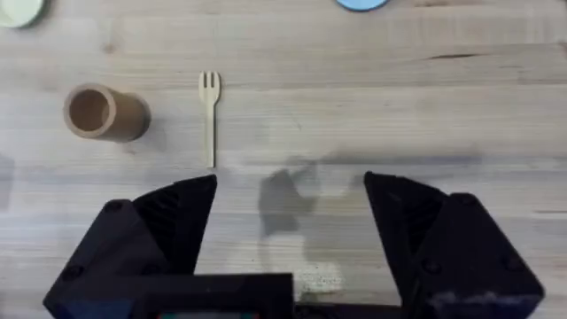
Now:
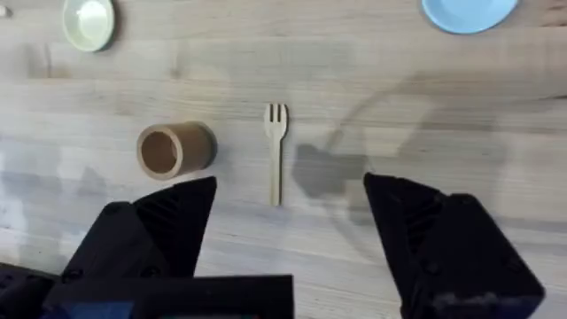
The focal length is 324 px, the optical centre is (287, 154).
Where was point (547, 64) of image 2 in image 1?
[421, 33]
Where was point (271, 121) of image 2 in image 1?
[205, 87]
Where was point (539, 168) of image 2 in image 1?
[426, 113]
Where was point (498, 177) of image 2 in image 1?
[398, 123]
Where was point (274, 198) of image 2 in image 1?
[208, 159]
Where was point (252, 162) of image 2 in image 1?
[187, 128]
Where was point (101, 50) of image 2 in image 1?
[26, 27]
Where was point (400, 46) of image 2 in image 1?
[314, 21]
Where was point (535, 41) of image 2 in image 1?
[411, 17]
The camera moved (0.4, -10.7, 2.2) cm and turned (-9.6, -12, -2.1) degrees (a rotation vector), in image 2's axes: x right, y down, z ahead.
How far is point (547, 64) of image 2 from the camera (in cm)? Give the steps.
In image 1: (421, 33)
Lens distortion: small
With the camera's turn undone = (421, 33) rotated by (9.6, 12, 2.1) degrees = (533, -47)
Shift in y = -47 − 64 = -111 px
Pixels from centre = -47 − 154 = -201 px
Depth = (focal length × move down − pixels from centre × move ahead) / shift = (324 × (-10.7) − (-201) × 2.2) / (-111) = (-3466.8 − (-442.2)) / (-111) = -3024.6 / (-111) = 27.2 cm
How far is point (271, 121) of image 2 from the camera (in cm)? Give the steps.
In image 1: (205, 87)
Lens distortion: small
With the camera's turn undone = (205, 87) rotated by (9.6, 12, 2.1) degrees = (276, 29)
Shift in y = 29 − 121 = -92 px
Pixels from centre = 29 − 154 = -125 px
Depth = (focal length × move down − pixels from centre × move ahead) / shift = (324 × (-10.7) − (-125) × 2.2) / (-92) = (-3466.8 − (-275)) / (-92) = -3191.8 / (-92) = 34.7 cm
